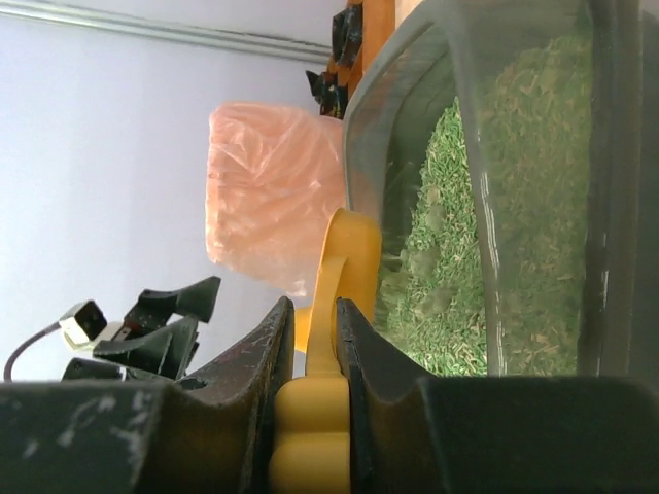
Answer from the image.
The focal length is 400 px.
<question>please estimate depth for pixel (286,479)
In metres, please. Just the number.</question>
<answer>0.077</answer>
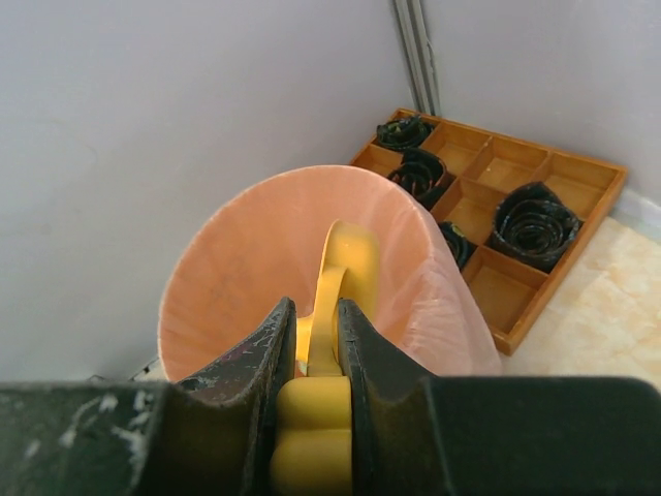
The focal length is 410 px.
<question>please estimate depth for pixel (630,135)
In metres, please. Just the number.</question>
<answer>0.443</answer>
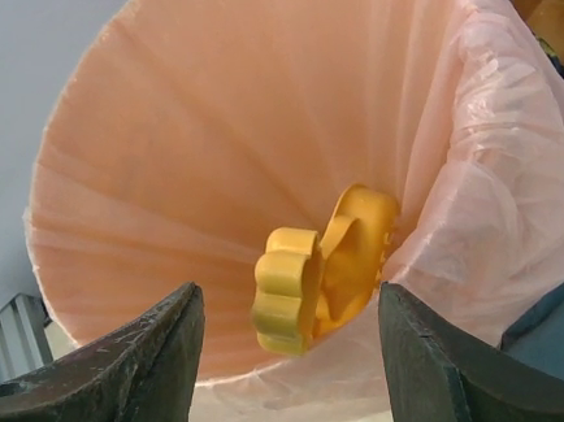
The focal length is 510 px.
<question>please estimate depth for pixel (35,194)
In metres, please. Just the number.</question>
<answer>0.271</answer>
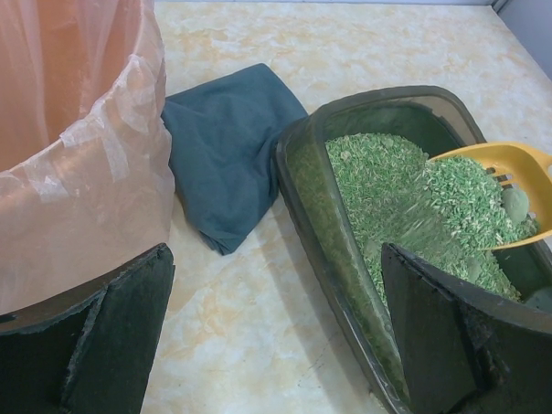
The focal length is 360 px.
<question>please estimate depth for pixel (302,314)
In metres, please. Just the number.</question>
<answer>0.377</answer>
